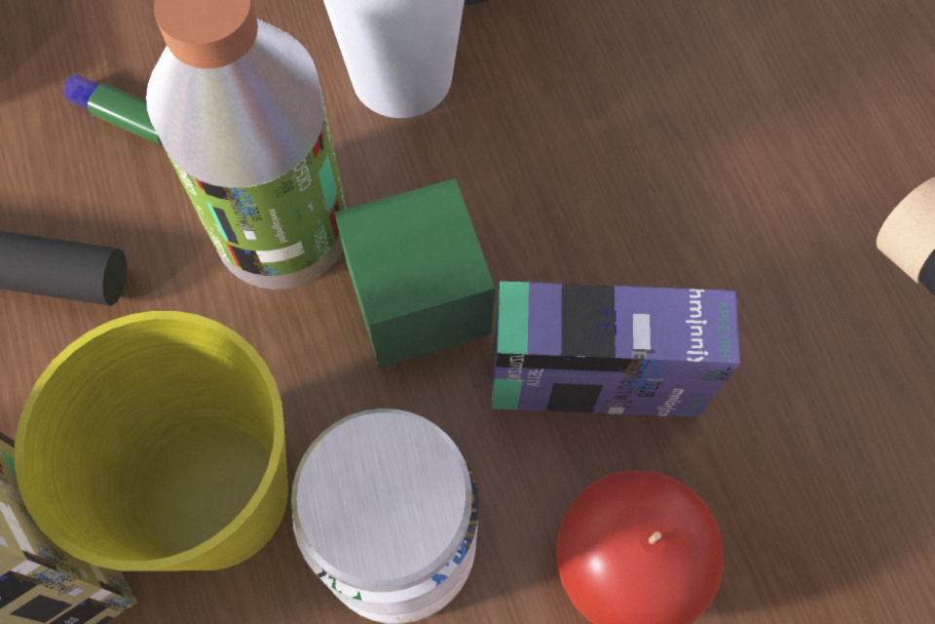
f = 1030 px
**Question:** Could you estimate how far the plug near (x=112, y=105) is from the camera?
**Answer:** Estimated at 0.475 m.

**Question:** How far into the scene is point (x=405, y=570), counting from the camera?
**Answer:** The camera is 0.315 m from point (x=405, y=570).

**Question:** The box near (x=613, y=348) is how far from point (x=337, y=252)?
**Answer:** That's roughly 0.145 m.

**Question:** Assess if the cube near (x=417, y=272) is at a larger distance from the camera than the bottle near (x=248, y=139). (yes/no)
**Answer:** Yes.

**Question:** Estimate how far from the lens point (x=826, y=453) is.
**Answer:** Close to 0.430 m.

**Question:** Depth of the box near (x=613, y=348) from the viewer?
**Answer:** Somewhere near 0.370 m.

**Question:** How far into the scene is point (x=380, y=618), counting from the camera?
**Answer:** It's roughly 0.383 m from the lens.

